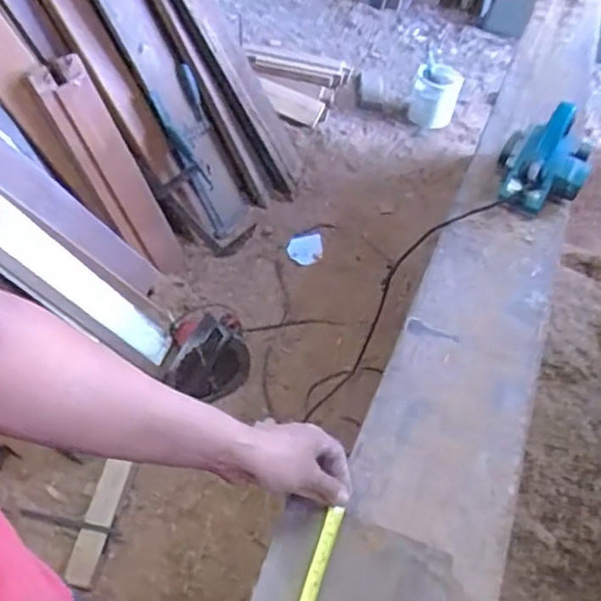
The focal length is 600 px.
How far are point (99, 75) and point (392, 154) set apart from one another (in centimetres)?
112.4

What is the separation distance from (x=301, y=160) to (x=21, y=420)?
1.777 metres

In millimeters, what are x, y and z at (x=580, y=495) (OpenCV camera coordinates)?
(531, 370, 1137)

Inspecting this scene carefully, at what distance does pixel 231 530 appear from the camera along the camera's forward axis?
4.394ft

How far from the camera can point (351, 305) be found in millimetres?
1791

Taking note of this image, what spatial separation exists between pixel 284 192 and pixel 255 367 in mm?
682

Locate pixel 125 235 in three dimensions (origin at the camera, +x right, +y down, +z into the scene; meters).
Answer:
(-0.490, -0.182, 1.673)

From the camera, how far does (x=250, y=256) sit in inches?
72.91

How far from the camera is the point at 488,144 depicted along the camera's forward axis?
46.32 inches

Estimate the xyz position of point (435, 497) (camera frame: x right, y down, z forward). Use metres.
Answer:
(0.157, 0.229, 0.697)

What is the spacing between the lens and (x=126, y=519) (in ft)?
4.366

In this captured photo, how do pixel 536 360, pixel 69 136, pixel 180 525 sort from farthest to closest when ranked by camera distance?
pixel 69 136
pixel 180 525
pixel 536 360

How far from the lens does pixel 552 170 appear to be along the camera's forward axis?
3.362 ft

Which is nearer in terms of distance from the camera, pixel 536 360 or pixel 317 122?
pixel 536 360

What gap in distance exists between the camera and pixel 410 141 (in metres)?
2.266

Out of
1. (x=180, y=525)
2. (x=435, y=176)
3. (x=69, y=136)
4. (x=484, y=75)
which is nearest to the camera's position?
(x=180, y=525)

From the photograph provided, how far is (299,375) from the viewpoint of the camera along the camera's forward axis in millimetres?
1602

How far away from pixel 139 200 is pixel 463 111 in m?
1.464

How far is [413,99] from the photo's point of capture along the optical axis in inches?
97.25

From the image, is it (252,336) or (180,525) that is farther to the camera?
(252,336)

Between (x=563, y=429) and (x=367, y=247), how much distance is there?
3.060ft

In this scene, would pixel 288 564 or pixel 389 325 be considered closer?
pixel 288 564

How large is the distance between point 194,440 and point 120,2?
1454 millimetres
